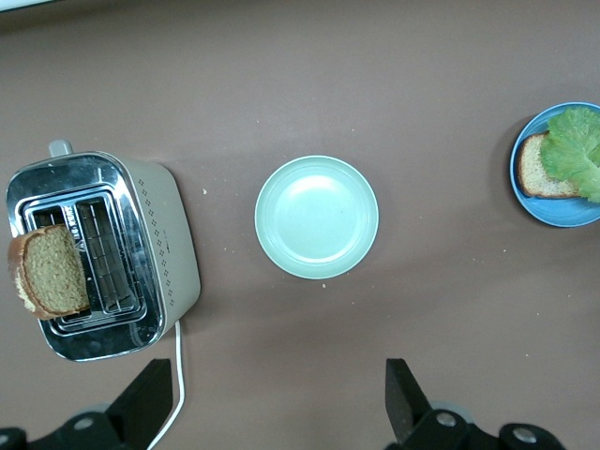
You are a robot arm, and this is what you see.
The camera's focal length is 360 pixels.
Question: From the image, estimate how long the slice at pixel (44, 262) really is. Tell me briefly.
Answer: around 4.0 inches

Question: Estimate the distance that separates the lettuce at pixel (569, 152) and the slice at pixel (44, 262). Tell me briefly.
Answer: roughly 29.0 inches

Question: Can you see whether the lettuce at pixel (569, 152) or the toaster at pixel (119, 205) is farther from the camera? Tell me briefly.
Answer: The lettuce is the farther one.

